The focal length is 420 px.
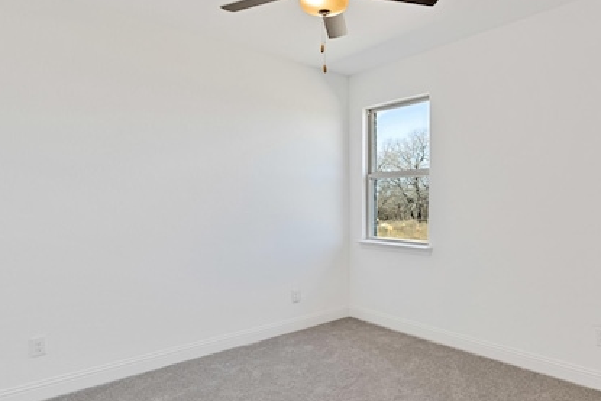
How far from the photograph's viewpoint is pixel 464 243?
3.12 metres

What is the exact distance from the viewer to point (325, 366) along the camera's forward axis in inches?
115

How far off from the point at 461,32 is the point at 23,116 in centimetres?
286

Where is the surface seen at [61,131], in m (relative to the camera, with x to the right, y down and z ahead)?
(-1.42, -0.42, 2.72)

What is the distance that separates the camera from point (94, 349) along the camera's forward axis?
2.81 metres

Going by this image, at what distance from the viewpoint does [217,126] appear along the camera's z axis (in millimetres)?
3330

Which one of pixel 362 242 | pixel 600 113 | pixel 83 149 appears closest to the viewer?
pixel 600 113

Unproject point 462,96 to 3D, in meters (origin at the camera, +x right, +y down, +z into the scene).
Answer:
(1.24, -0.79, 3.13)

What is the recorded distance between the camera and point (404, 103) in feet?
12.2

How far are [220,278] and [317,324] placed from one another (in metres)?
1.07

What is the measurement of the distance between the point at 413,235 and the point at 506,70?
152 cm

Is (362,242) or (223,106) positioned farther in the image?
(362,242)

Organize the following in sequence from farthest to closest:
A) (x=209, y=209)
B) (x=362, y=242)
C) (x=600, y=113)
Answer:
(x=362, y=242) > (x=209, y=209) > (x=600, y=113)

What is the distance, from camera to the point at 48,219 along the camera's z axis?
2668 millimetres

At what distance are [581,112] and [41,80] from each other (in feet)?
10.6

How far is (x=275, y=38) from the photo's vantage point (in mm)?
3214

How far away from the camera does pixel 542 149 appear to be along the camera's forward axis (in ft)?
8.71

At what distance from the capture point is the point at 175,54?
3129mm

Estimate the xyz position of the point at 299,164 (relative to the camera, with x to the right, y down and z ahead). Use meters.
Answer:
(0.00, -0.32, 3.78)

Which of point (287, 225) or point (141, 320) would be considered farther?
point (287, 225)

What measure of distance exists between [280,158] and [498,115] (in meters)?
1.76

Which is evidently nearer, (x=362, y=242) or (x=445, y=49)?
(x=445, y=49)

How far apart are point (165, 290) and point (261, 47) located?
6.51 ft
